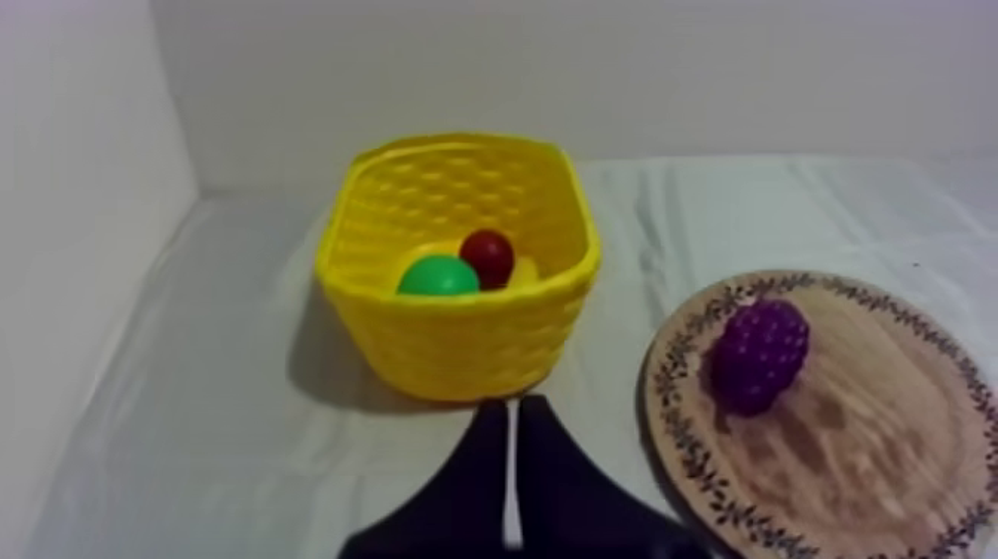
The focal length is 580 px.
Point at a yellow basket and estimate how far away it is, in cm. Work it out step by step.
Pixel: (462, 348)
Endpoints: (317, 267), (596, 267)
Size in the image = 596 - 317 = 279 px
Real size ~ 17.5 cm
Depth = focal length * real size / size in the image = 580 * 17.5 / 279 = 36.4 cm
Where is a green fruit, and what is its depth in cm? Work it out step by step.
Pixel: (438, 277)
Endpoints: (403, 275), (475, 275)
Size in the image = 475 - 403 = 72 px
Real size ~ 5.5 cm
Depth = focal length * real size / size in the image = 580 * 5.5 / 72 = 44.3 cm
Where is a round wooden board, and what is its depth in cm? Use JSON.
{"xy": [850, 476], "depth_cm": 31.3}
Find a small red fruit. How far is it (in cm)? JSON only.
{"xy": [486, 249], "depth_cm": 47.0}
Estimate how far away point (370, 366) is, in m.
0.44
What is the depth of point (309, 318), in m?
0.49
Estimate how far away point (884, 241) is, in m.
0.50
